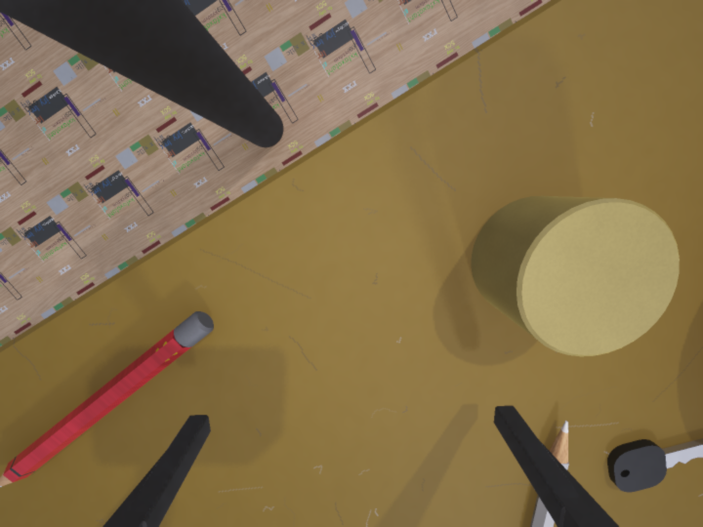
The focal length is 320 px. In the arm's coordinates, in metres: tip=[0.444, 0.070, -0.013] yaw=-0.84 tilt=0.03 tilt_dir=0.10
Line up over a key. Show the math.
Key: pixel (647, 463)
Going straight down, the gripper lands at: (351, 394)
Offset right in the image ≈ 0.125 m
Offset up in the image ≈ -0.036 m
Image right, in the arm's axes = (cos(yaw), sin(yaw)) = (cos(-0.84), sin(-0.84)) = (0.667, -0.745)
Image up, in the arm's axes = (-sin(yaw), cos(yaw)) = (0.745, 0.667)
Move = offset right × image right + offset up × image up = 0.125 × (0.667, -0.745) + (-0.036) × (0.745, 0.667) = (0.057, -0.117) m
New position = tip + move = (0.444, 0.070) + (0.057, -0.117) = (0.501, -0.047) m
Length of the move = √(0.057² + (-0.117)²) = 0.130 m
Lined up to begin with (within 0.02 m)? 0.130 ≥ 0.02, so no
